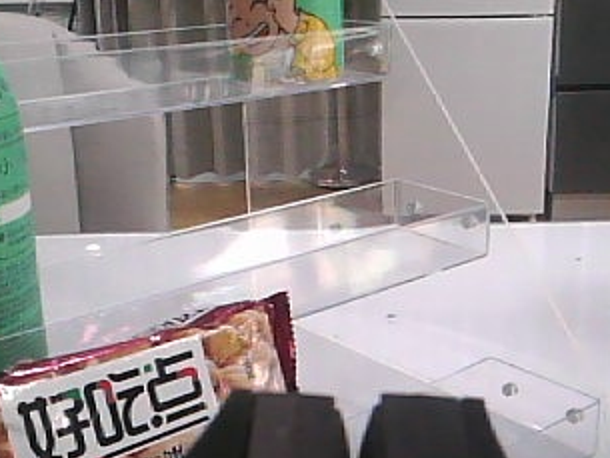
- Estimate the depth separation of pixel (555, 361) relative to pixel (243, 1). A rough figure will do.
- 105 mm
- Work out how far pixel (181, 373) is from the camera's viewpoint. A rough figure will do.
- 380 mm
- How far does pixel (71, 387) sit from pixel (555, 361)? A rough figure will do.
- 382 mm
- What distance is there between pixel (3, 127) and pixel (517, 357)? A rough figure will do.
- 402 mm
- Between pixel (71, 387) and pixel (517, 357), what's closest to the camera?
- pixel (71, 387)
